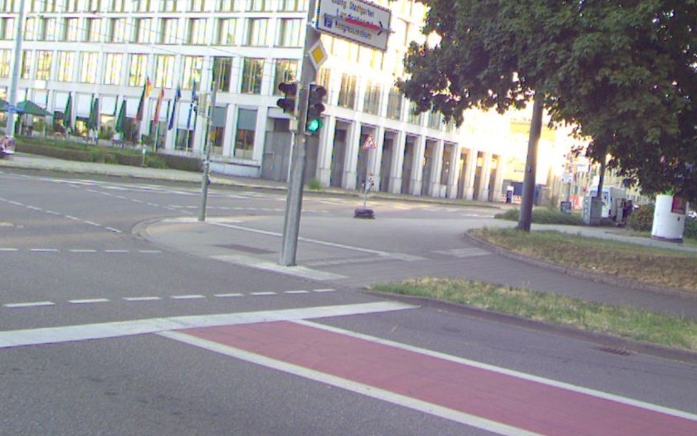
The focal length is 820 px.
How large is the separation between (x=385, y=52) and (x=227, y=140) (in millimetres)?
59725

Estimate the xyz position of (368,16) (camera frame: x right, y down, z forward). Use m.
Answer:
(0.39, -3.59, 15.11)

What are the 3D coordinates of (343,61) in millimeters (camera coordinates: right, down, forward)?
(-403, -13268, 72583)

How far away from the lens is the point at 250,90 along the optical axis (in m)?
72.9

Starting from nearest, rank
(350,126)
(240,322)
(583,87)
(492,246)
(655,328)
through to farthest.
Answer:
(240,322), (655,328), (583,87), (492,246), (350,126)

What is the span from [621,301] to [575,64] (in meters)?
4.09

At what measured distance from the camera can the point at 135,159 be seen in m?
61.7

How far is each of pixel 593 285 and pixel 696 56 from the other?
473 centimetres

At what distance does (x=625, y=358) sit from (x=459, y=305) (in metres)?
2.85

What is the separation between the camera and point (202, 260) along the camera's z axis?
1482 cm

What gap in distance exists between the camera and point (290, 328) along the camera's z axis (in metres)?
8.91

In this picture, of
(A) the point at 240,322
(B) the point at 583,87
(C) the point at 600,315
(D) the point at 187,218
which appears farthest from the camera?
(D) the point at 187,218

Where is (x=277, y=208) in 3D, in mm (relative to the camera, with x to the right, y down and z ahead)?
(-2570, -371, 30788)

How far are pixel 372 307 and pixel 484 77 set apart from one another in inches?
278

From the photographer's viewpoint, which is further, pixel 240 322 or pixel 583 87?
pixel 583 87

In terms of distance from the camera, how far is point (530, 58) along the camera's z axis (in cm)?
1494

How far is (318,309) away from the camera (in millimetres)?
10575

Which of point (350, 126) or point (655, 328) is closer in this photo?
point (655, 328)

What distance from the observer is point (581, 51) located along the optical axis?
13161 millimetres

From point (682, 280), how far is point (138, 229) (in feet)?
38.7

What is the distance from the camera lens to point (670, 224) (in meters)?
35.3

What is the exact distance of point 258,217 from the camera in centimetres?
2576

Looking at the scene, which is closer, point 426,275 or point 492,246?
point 426,275
